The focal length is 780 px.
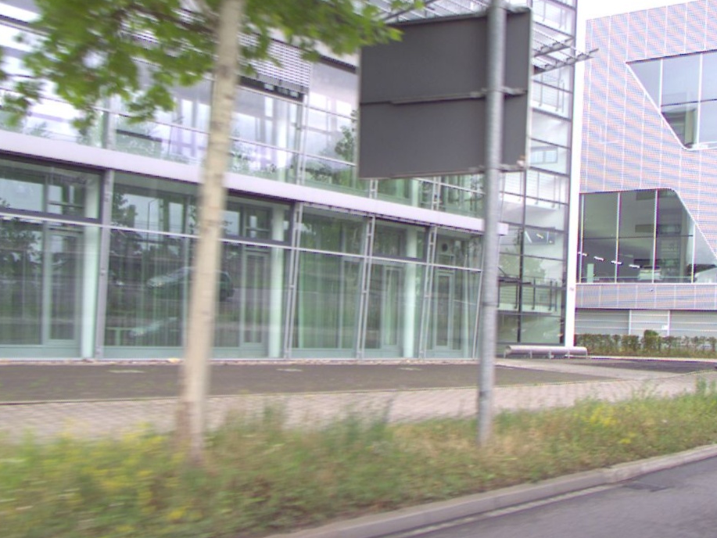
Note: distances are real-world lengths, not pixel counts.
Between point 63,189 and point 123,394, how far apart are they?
28.8 ft

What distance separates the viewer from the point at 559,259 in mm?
34355

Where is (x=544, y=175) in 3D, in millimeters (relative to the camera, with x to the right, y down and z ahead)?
(7930, -3801, 34861)

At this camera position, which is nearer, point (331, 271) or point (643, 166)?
point (331, 271)

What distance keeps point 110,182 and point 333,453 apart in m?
12.2

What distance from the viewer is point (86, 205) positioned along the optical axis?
1648 cm

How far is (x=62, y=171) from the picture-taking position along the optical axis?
53.5 feet

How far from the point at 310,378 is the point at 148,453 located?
852 cm

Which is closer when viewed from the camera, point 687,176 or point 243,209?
point 243,209

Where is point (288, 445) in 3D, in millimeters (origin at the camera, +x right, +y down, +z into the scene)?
(-608, 1444, 6509)

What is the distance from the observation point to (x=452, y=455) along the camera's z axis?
25.2 ft

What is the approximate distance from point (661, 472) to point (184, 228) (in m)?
12.7

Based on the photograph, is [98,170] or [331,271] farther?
[331,271]

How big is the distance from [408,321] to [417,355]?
105cm

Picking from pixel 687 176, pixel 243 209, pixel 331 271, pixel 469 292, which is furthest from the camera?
pixel 687 176

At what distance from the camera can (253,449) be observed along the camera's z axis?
21.9 ft

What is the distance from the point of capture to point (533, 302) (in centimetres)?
3334

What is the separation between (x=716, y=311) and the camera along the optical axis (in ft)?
184

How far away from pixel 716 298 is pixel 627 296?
5.63 metres

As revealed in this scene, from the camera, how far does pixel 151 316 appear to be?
87.1ft

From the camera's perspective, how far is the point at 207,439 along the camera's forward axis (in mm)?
6701

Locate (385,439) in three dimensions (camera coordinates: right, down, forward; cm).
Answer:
(26, 165, 777)

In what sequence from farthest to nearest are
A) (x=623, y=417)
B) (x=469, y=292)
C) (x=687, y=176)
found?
(x=687, y=176), (x=469, y=292), (x=623, y=417)
